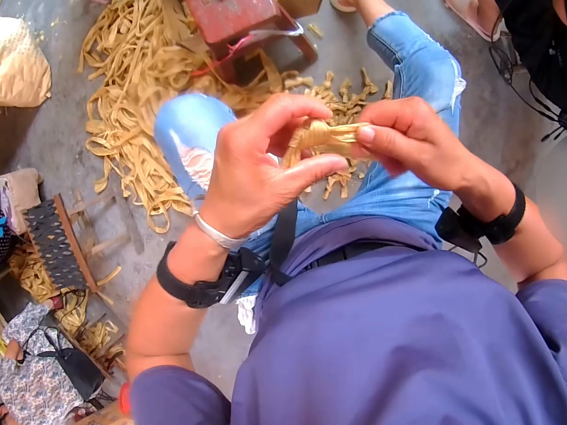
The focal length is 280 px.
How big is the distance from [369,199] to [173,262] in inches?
12.91

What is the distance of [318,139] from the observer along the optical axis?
0.211 meters

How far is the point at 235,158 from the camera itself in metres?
0.186

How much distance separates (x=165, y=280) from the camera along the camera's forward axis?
9.48 inches

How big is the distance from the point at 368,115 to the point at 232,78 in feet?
1.778

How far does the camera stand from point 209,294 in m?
0.250

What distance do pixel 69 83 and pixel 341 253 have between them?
1.200 meters

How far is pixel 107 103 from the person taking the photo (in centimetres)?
79.0

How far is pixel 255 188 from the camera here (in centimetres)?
19.9

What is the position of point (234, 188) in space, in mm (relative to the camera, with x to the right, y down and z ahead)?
(-34, -17, 195)

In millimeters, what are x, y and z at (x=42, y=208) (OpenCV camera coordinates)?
(-745, -12, 640)

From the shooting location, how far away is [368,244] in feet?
1.183

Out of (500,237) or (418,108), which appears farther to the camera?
(500,237)

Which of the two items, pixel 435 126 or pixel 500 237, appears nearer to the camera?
pixel 435 126

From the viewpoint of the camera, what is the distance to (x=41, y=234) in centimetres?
67.3

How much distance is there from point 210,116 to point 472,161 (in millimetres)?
312

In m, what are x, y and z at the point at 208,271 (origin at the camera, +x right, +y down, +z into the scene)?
(-0.064, 0.051, 0.233)

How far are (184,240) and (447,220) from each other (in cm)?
27.3

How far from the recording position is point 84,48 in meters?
0.748

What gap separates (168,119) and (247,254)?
214 mm
